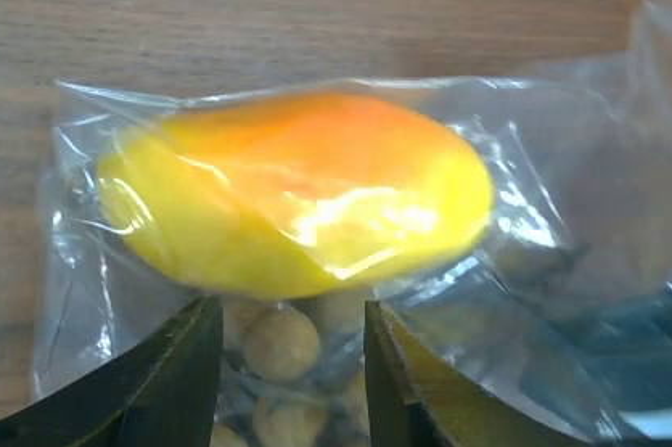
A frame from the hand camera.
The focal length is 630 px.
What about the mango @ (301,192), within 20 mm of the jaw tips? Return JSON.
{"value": false}

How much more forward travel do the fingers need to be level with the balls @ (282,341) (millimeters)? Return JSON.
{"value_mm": 24}

